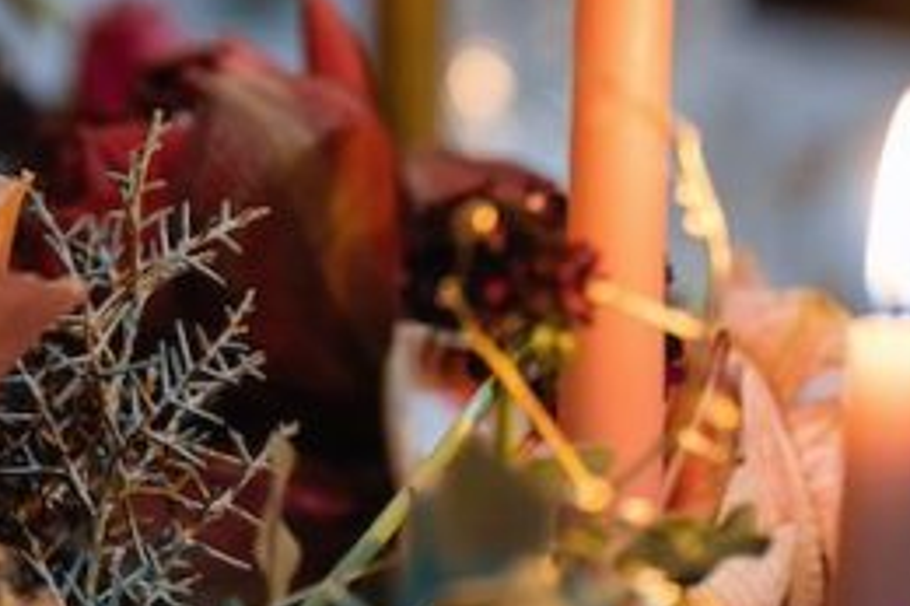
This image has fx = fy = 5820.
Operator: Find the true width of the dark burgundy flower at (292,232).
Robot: 53 millimetres
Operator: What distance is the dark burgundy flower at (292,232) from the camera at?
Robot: 907 millimetres
